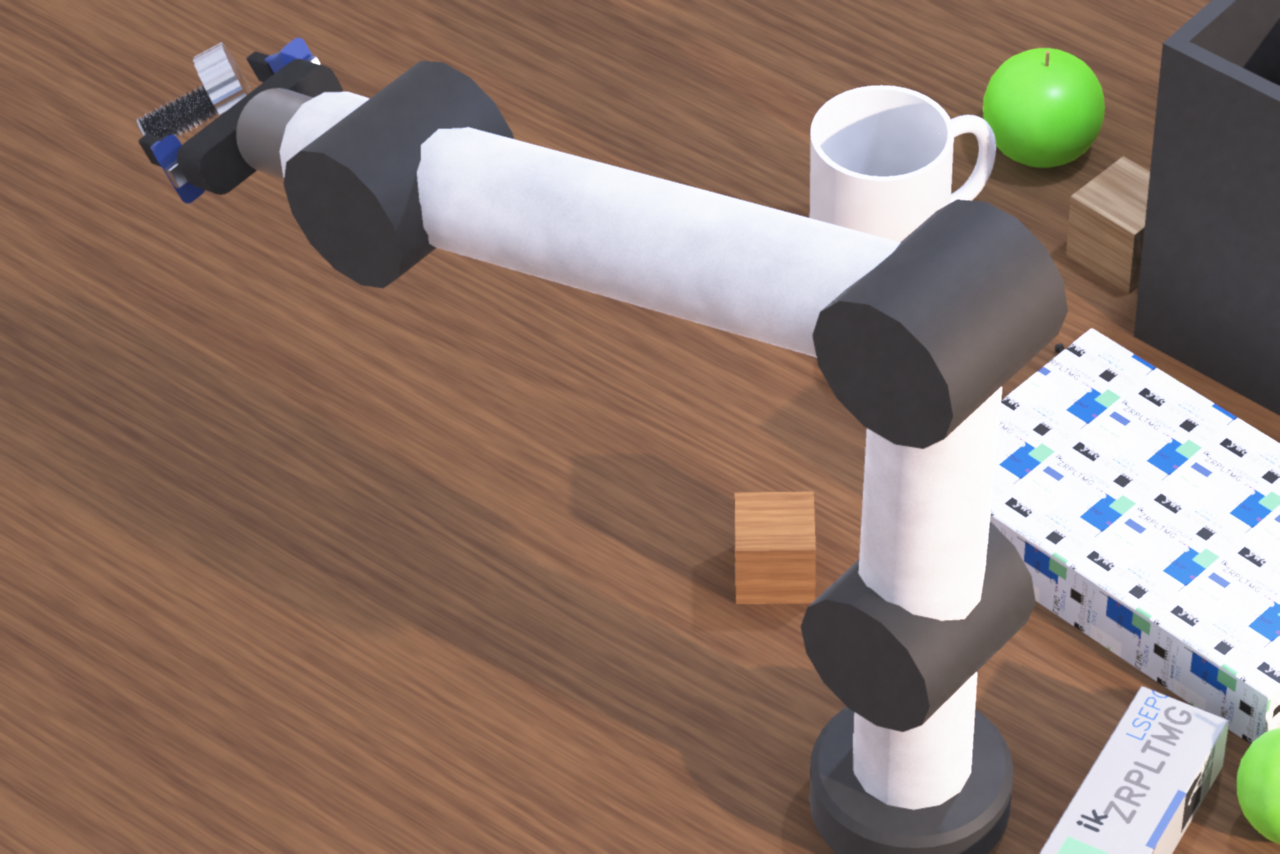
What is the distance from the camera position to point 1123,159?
2218mm

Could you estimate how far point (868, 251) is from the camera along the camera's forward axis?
1.70 meters

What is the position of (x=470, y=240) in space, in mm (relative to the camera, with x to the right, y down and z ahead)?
(-80, -88, 1800)

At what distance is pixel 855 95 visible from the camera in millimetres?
2186

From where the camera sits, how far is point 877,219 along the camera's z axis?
2.15 m

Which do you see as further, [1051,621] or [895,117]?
[895,117]

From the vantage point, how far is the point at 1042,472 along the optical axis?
2049mm

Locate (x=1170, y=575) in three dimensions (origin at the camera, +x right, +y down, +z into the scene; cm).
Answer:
(27.9, 7.8, 199.6)

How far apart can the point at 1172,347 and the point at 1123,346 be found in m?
0.03

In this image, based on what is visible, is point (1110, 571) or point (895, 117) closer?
point (1110, 571)

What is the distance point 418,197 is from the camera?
1.81 meters

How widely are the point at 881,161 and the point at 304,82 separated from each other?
0.41 meters

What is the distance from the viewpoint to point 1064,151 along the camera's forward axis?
2.25 meters

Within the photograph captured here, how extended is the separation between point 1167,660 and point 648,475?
316 mm

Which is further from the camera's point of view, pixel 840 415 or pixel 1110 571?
pixel 840 415

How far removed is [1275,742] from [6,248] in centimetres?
82.4

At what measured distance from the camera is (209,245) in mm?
2254

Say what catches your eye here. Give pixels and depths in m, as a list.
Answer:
- block (1110, 224): 2.184 m
- mug (889, 160): 2.224 m
